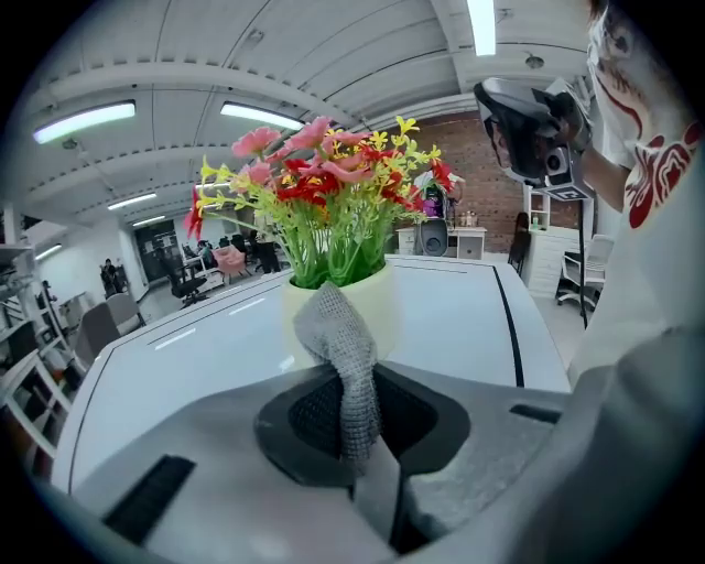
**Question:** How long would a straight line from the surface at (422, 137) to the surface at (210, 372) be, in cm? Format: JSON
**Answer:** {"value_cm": 338.4}

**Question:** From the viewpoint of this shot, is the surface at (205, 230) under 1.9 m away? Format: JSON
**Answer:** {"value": false}

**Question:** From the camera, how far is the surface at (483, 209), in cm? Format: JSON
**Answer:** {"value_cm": 205.8}

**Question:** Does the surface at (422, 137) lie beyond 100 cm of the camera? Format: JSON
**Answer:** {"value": true}

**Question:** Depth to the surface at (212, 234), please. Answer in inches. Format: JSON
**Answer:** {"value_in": 174.6}

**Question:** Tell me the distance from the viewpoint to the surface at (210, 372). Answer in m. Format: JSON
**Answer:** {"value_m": 0.136}

